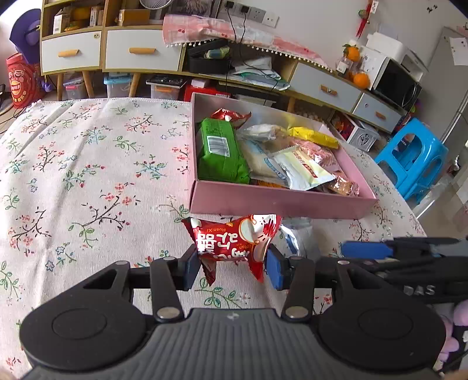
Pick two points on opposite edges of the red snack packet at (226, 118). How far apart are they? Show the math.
Actual size ≈ 5.1 cm
Edge pixels: (210, 116), (246, 121)
Size in pixels = √((246 - 210)² + (121 - 116)²) = 36 px
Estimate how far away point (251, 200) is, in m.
0.209
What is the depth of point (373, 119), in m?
1.155
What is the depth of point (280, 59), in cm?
97.9
